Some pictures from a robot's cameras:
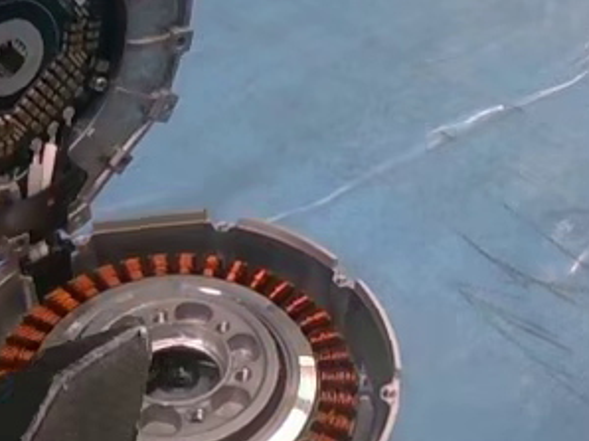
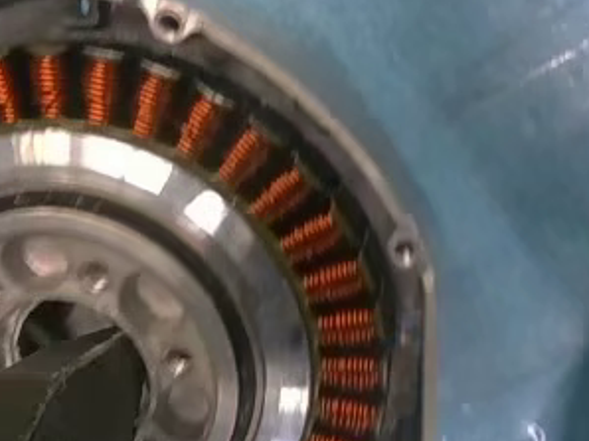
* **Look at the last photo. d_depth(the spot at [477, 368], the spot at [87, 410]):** 4.2 cm
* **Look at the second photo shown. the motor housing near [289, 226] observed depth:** 9.6 cm
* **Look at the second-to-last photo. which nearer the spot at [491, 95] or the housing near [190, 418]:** the housing near [190, 418]
